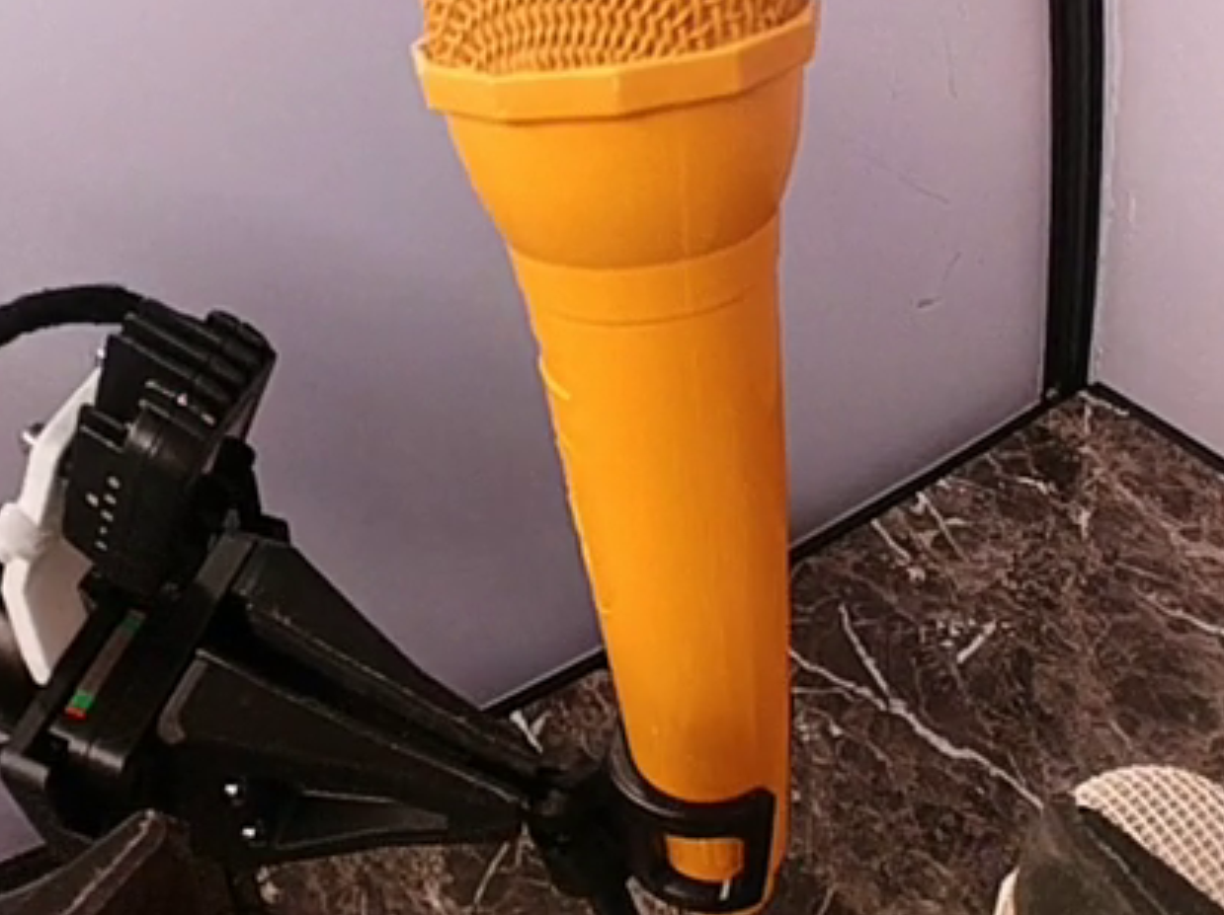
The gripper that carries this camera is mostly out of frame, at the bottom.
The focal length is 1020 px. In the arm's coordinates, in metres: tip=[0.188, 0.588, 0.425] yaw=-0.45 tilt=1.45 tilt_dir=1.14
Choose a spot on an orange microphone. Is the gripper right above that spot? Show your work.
Orange microphone: pixel (614, 51)
Going straight down, the gripper lands: below the picture
Error right in the picture ~ 0.011 m
Error up in the picture ~ 0.056 m
Picture right, in the arm's axes = (cos(yaw), sin(yaw)) = (cos(-0.45), sin(-0.45)) = (0.900, -0.435)
Picture up, in the arm's axes = (-sin(yaw), cos(yaw)) = (0.435, 0.900)
Move = error right * picture right + error up * picture up = 0.011 * (0.900, -0.435) + 0.056 * (0.435, 0.900) = (0.034, 0.046) m
New position = tip + move = (0.188, 0.588) + (0.034, 0.046) = (0.222, 0.634) m
Length of the move = sqrt(0.034**2 + 0.046**2) = 0.057 m
Lined up (within 0.02 m)? 0.057 >= 0.02, so no
